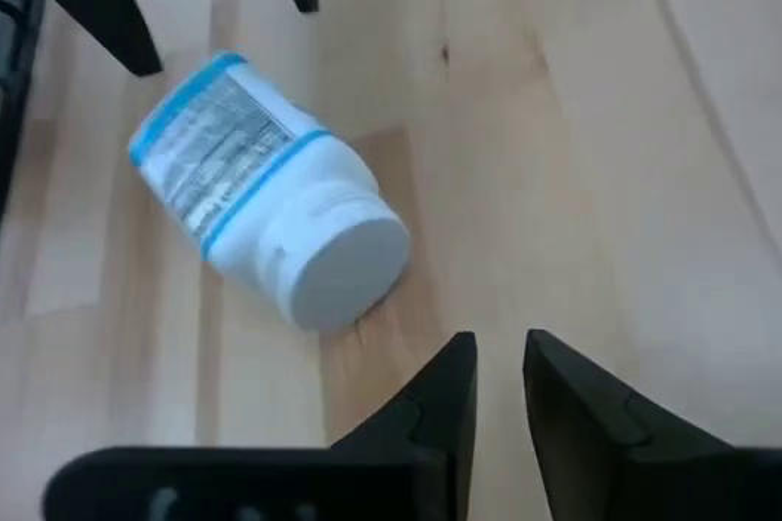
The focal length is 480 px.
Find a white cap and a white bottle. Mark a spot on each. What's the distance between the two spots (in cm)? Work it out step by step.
White cap: pixel (333, 259), depth ≈ 12.1 cm
White bottle: pixel (263, 184), depth ≈ 12.2 cm
Gap across the image ≈ 2.6 cm
Depth gap = 12.2 - 12.1 = 0.1 cm
Straight-line distance = √(gap across the image² + depth gap²) = √(2.6² + 0.1²) = 2.6 cm
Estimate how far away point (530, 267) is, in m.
0.14
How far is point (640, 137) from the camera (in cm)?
15.0
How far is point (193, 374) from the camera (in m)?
0.16
